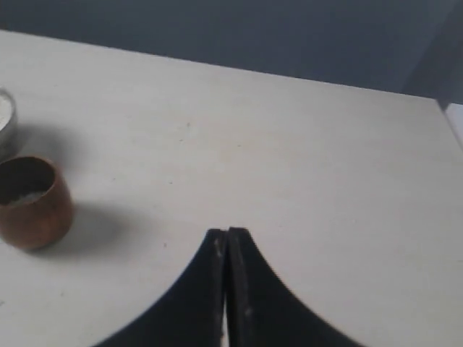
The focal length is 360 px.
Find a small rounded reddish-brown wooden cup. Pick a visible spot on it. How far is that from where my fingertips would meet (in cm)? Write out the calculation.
Where the fingertips would meet: at (228, 253), depth ≈ 12.0 cm
Small rounded reddish-brown wooden cup: at (36, 204), depth ≈ 32.6 cm
Forward = object depth - fingertip depth = 32.6 - 12.0 = 20.6 cm
Right of the fingertips ≈ -17.5 cm
Down from the fingertips ≈ 1.0 cm
Distance = sqrt(forward^2 + right^2 + down^2) = sqrt(20.6^2 + (-17.5)^2 + 1.0^2) = 27.0 cm
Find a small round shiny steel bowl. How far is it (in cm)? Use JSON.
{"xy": [11, 135], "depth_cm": 42.5}
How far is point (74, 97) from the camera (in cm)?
54.9
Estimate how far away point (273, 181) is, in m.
0.481
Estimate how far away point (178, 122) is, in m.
0.540
